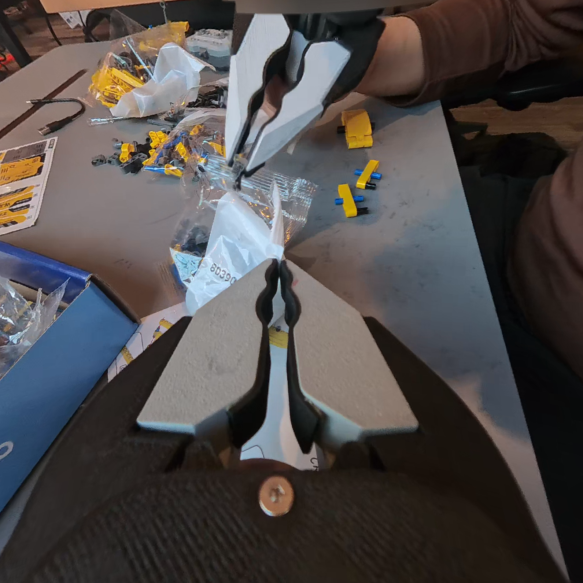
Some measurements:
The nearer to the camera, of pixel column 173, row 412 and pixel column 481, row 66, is pixel column 173, row 412.
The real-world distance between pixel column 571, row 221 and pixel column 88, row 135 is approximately 53.4 centimetres.
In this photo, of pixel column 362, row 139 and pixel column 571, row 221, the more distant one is pixel column 362, row 139.
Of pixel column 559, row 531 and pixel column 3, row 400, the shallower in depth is pixel column 3, row 400.
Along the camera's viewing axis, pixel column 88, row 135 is 38.0 centimetres out.
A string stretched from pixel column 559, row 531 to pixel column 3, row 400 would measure 35.8 centimetres.
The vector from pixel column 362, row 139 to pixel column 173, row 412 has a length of 31.4 centimetres.
